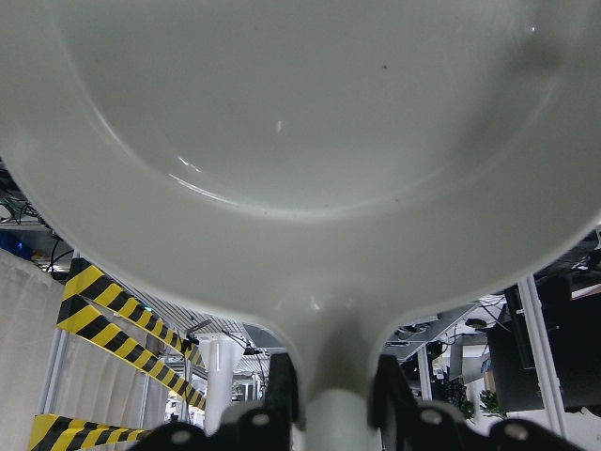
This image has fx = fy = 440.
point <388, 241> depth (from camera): 17cm
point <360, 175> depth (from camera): 19cm
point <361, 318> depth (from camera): 15cm
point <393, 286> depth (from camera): 15cm
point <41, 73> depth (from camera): 15cm
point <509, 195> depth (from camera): 16cm
